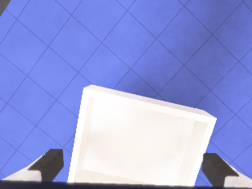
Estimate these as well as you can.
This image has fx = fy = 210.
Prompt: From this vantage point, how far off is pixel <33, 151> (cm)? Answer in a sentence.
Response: The distance from the camera to pixel <33, 151> is 28.9 cm.

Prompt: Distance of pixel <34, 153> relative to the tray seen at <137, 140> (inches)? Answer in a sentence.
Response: The real-world distance between the tray seen at <137, 140> and pixel <34, 153> is approximately 5.7 in.

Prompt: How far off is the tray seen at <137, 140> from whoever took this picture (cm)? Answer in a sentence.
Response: Relative to the camera, the tray seen at <137, 140> sits at a depth of 27.9 cm.

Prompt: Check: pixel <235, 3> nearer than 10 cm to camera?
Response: no

